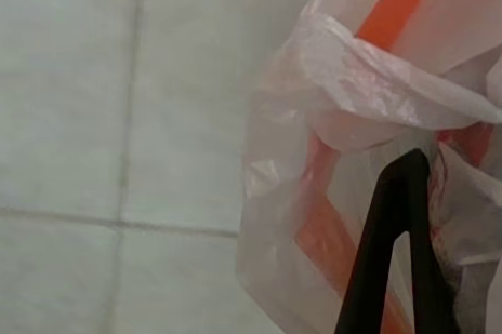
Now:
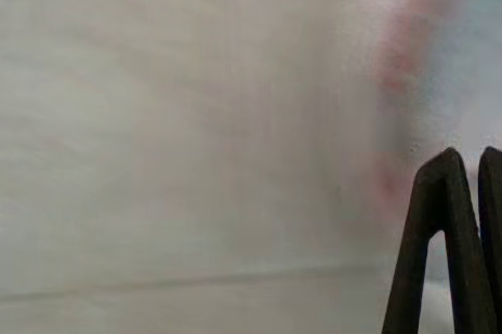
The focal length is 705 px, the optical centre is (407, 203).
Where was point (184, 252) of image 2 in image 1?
[46, 174]
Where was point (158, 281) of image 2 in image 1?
[3, 207]
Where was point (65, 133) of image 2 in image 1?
out of view
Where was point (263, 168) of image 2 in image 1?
[177, 79]
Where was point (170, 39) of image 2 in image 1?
out of view
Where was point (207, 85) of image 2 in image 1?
out of view
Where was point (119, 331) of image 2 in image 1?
out of view
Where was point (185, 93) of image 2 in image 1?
out of view
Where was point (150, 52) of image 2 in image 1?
out of view
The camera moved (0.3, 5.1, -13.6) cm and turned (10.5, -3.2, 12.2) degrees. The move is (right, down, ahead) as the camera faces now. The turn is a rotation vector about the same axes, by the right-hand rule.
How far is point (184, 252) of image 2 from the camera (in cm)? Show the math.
Same point in image 1: (46, 174)
Lens distortion: small
With the camera's turn undone = (46, 174) rotated by (-10.5, 3.2, -12.2) degrees = (104, 375)
Disparity in y = 375 − 252 = 123 px
Pixels from centre = 375 − 203 = 172 px
Depth = (focal length × move down − pixels from centre × move ahead) ÷ disparity = (705 × 5.1 − 172 × (-13.6)) ÷ 123 = (3595.5 − (-2339.2)) ÷ 123 = 5934.7 ÷ 123 = 48.2 cm
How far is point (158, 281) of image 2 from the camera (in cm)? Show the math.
Same point in image 1: (3, 207)
Lens distortion: small
With the camera's turn undone = (3, 207) rotated by (-10.5, 3.2, -12.2) degrees = (66, 417)
Disparity in y = 417 − 281 = 136 px
Pixels from centre = 417 − 203 = 214 px
Depth = (focal length × move down − pixels from centre × move ahead) ÷ disparity = (705 × 5.1 − 214 × (-13.6)) ÷ 136 = (3595.5 − (-2910.4)) ÷ 136 = 6505.9 ÷ 136 = 47.8 cm
